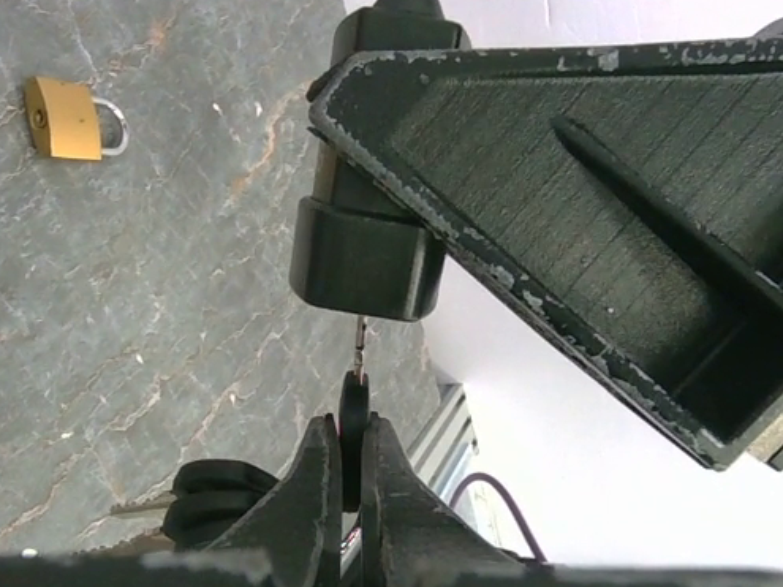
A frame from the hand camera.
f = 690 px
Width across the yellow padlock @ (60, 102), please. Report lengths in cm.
About 3.7cm.
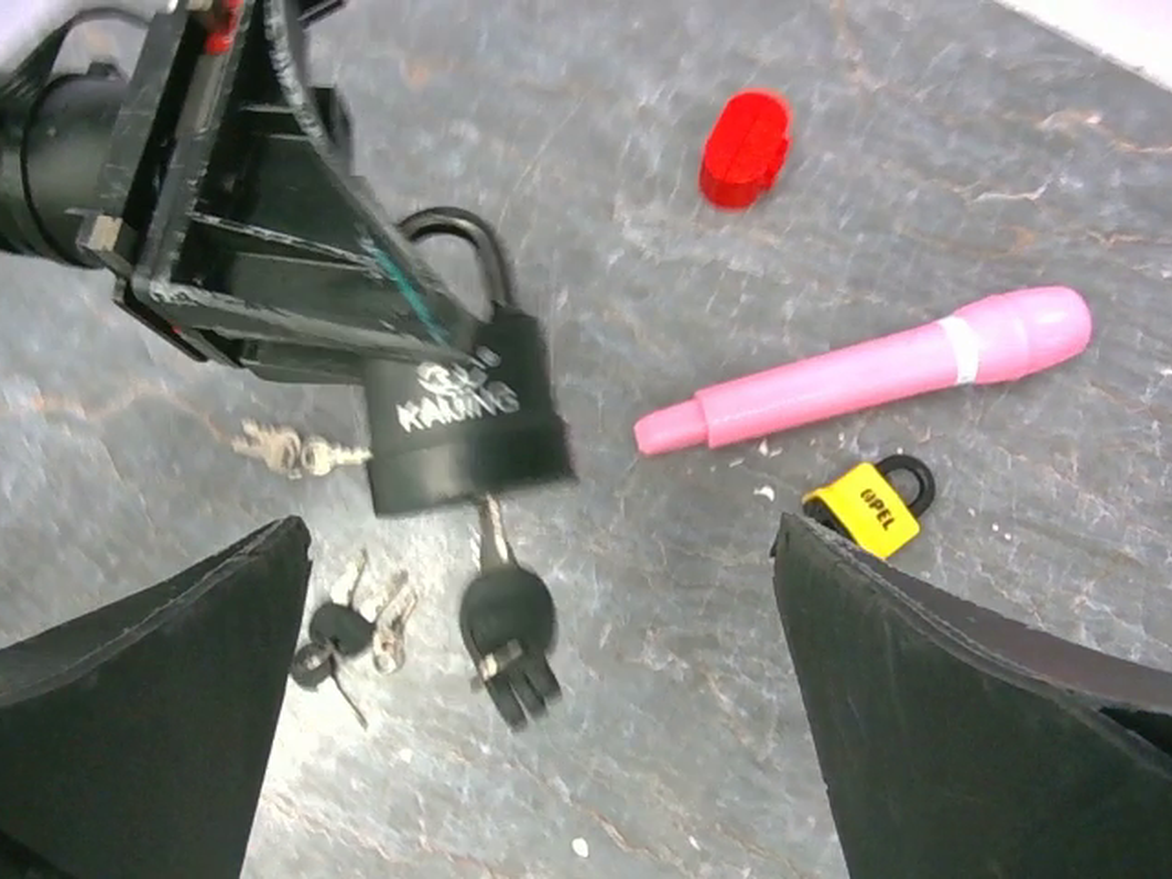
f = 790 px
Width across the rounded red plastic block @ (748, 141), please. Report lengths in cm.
About 4.4cm.
